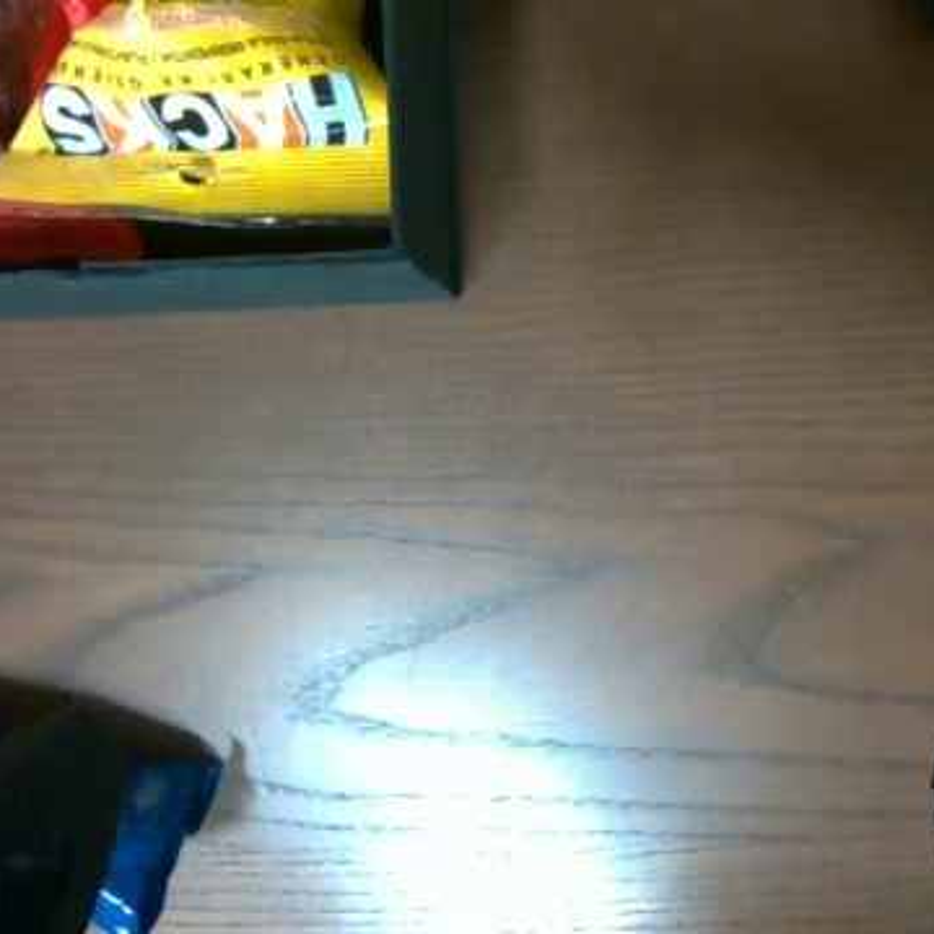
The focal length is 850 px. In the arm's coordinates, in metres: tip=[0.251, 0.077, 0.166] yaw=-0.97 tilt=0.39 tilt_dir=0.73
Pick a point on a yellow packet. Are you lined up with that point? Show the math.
Yellow packet: pixel (206, 118)
Spot straight below the gripper: (558, 550)
Gap right in the image: about -0.089 m
Gap up in the image: about 0.119 m
Image right, in the arm's axes = (cos(yaw), sin(yaw)) = (cos(-0.97), sin(-0.97)) = (0.565, -0.825)
Image up, in the arm's axes = (-sin(yaw), cos(yaw)) = (0.825, 0.565)
Move = gap right * image right + gap up * image up = -0.089 * (0.565, -0.825) + 0.119 * (0.825, 0.565) = (0.048, 0.141) m
Goal = tip + move = (0.251, 0.077) + (0.048, 0.141) = (0.299, 0.218) m
Distance to move = sqrt(0.048^2 + 0.141^2) = 0.149 m
Lined up (within 0.02 m)? 0.149 >= 0.02, so no
